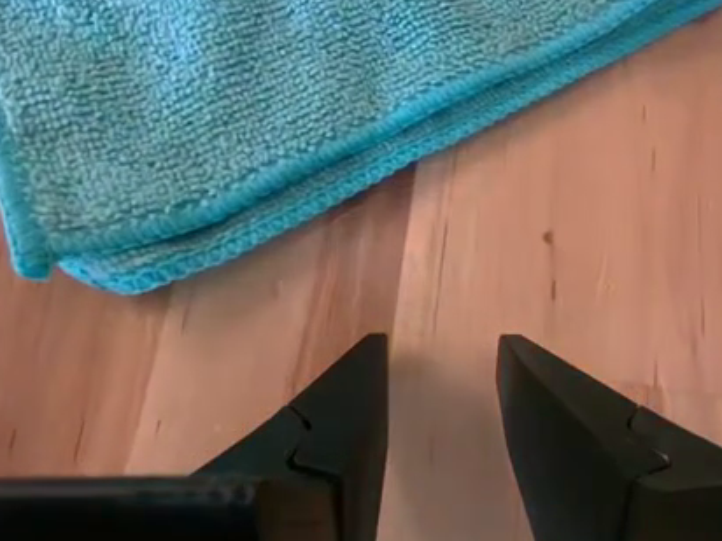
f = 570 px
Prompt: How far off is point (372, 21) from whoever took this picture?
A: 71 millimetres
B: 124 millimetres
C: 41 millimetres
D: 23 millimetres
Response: B

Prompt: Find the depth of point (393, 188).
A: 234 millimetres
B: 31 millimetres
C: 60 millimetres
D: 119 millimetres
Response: D

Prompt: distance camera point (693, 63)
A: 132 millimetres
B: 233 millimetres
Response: A

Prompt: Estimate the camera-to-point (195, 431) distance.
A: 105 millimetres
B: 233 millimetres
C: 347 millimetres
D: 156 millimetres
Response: A

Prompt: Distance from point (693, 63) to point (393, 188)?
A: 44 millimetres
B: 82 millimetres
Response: B

